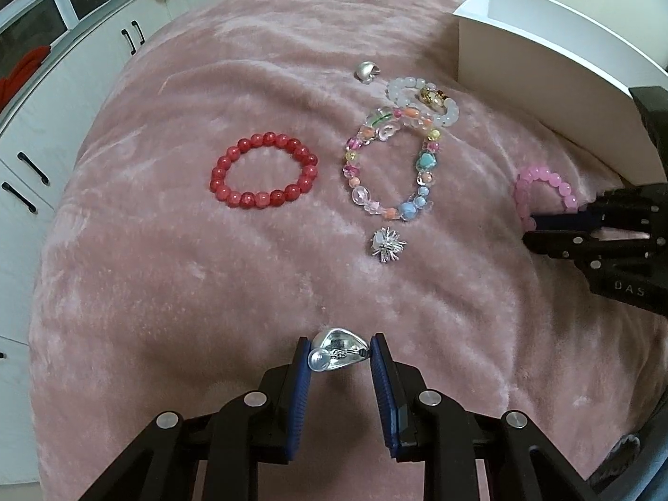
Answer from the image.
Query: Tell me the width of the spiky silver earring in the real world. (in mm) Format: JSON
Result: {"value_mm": 18}
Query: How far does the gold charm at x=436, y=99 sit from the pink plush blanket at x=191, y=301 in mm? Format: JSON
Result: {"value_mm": 243}
